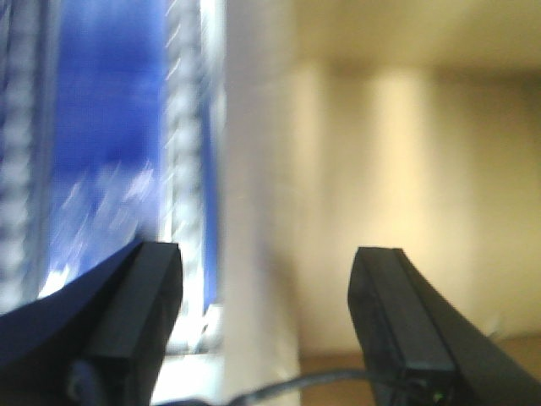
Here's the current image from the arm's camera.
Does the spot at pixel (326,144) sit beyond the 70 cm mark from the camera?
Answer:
No
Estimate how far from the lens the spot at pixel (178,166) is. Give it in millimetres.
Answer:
402 mm
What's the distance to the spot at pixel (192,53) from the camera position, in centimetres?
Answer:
43.1 cm
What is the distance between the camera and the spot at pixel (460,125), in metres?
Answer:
0.403 m
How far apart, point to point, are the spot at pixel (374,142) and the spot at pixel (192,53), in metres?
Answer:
0.205 m
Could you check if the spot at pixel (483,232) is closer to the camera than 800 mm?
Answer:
Yes
